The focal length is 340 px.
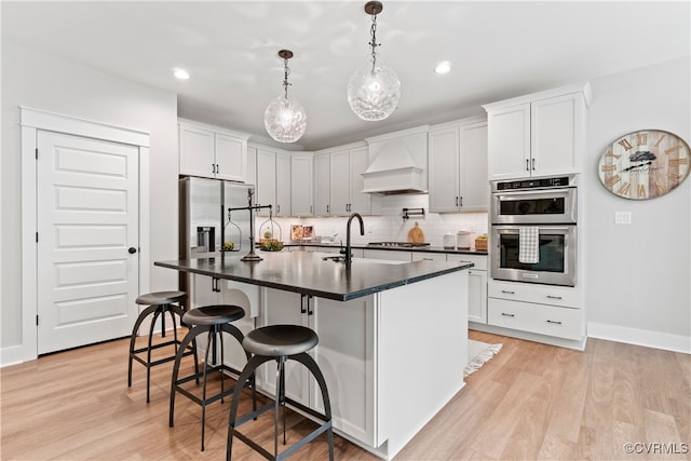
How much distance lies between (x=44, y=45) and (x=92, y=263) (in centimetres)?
196

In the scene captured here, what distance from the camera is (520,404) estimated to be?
222 cm

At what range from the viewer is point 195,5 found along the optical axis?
238 centimetres

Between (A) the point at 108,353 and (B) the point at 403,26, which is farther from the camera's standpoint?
(A) the point at 108,353

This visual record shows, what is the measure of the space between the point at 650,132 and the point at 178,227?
5109 millimetres

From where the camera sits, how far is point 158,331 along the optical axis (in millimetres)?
3779

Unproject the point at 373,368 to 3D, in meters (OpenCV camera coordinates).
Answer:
(0.13, 0.66, 1.63)

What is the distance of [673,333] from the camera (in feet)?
10.4

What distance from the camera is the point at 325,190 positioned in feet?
19.1

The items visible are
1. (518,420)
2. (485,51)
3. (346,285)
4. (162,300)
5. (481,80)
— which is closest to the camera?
(346,285)

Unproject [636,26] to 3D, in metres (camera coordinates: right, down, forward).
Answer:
(2.21, -1.55, 2.60)

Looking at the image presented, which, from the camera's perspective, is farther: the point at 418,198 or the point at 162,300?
the point at 418,198

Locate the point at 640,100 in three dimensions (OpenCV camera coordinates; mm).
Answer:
(2866, -1257, 3314)

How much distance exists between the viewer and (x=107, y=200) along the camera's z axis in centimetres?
343

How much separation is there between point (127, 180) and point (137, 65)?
3.73ft

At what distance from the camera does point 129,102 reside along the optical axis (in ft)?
11.7

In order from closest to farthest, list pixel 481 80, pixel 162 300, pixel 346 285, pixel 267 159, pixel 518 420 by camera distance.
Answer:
pixel 346 285, pixel 518 420, pixel 162 300, pixel 481 80, pixel 267 159

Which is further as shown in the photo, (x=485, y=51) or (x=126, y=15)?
(x=485, y=51)

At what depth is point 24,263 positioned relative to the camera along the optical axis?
2963 mm

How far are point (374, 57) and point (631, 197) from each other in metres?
2.96

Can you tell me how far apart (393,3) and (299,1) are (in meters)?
0.64

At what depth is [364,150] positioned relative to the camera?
533cm

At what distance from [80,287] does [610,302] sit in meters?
5.26
